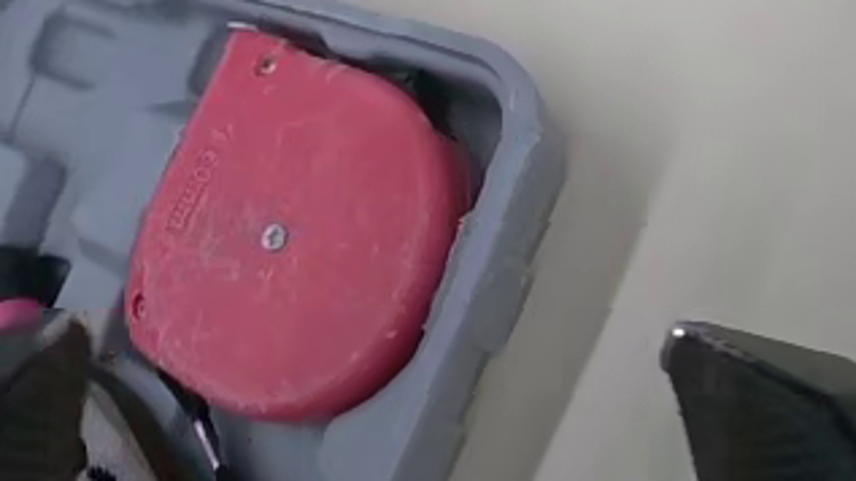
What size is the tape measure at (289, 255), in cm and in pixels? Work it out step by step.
True span ≈ 5.7 cm
Opposite edges: (229, 412), (363, 67)
Span in the image = sqrt((363 - 229)^2 + (412 - 67)^2) = 370 px
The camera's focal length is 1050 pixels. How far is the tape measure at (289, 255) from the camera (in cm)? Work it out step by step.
Distance = focal length * true span / span in the image = 1050 * 5.7 / 370 = 16.2 cm
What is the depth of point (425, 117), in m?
0.162
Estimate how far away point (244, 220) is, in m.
0.168
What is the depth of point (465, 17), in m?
0.174
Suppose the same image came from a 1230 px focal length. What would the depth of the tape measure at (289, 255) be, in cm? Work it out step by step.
Distance = focal length * true span / span in the image = 1230 * 5.7 / 370 = 18.9 cm
